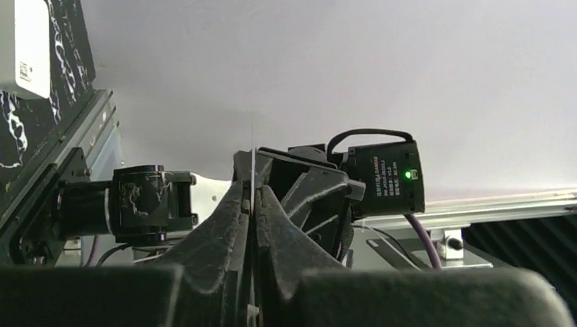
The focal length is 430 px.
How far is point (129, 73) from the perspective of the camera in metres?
0.696

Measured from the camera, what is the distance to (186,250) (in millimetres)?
85

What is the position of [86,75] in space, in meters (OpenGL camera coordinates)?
(-0.298, 0.129, -0.611)

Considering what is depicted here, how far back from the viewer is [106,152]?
0.676 m

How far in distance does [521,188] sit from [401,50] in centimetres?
43.6

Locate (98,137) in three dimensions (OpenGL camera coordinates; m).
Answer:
(-0.290, 0.040, -0.640)

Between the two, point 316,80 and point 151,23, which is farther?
point 316,80

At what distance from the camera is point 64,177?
491mm

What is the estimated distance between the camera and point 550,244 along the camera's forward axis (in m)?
2.738

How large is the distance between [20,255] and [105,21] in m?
0.402

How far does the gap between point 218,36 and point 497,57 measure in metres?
0.481

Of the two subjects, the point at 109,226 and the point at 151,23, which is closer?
the point at 109,226

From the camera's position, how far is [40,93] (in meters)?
0.408

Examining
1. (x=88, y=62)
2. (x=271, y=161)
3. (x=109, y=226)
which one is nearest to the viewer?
(x=271, y=161)

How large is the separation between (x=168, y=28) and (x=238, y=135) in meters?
0.225

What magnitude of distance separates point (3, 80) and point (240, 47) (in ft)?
1.299

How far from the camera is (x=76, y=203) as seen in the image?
45.9 centimetres

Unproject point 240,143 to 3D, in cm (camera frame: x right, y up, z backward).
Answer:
(-8.9, 3.7, -79.5)

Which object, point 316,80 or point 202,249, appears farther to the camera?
point 316,80

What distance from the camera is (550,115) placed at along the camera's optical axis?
841 millimetres

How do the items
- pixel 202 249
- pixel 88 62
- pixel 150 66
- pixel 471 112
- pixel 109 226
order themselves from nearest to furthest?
pixel 202 249, pixel 109 226, pixel 88 62, pixel 150 66, pixel 471 112

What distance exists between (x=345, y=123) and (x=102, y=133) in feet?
1.380

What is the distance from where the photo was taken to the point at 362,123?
2.635ft
